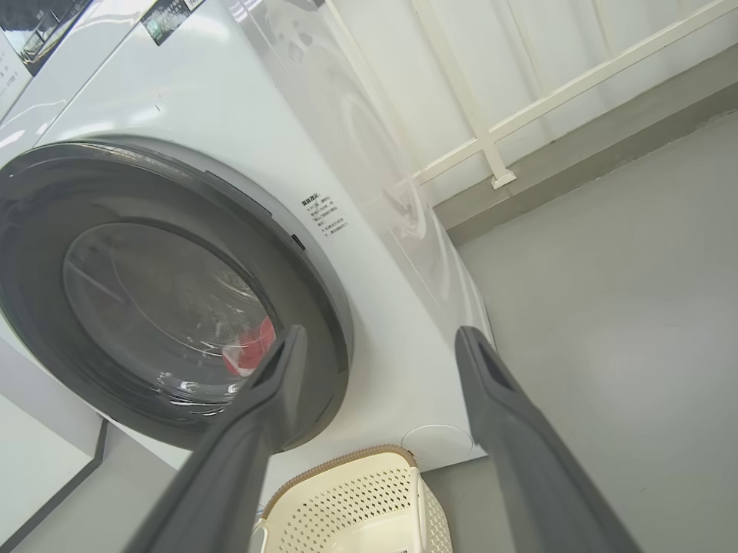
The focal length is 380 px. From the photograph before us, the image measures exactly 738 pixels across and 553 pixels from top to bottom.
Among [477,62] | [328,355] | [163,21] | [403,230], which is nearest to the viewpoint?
[163,21]

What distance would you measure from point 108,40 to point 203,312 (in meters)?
0.379

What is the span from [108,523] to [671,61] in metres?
2.300

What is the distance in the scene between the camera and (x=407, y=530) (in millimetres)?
570

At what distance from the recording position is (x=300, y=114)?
366 millimetres

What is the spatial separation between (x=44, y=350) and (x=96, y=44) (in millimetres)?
412

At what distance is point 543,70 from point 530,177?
0.311m

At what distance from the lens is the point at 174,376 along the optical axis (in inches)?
23.11

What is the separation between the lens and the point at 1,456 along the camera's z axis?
1414mm

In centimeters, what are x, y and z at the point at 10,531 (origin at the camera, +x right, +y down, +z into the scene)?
(-153.3, 108.6, 143.8)

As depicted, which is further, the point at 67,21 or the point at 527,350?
the point at 527,350

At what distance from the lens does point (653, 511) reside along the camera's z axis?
0.421 meters

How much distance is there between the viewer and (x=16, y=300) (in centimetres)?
46.5

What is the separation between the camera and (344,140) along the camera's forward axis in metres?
0.456

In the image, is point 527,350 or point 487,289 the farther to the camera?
point 487,289

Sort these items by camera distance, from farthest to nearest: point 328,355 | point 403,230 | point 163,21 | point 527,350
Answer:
point 527,350 → point 403,230 → point 328,355 → point 163,21

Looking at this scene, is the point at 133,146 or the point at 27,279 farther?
the point at 27,279

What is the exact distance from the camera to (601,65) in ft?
3.579

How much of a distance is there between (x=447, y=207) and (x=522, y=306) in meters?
0.607

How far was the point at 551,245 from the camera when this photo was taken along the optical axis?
975 millimetres

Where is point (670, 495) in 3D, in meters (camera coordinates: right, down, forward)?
(0.364, 0.264, 0.423)

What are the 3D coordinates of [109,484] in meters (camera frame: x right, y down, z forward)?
(-1.023, 0.816, 1.389)

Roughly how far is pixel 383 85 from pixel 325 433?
3.564ft
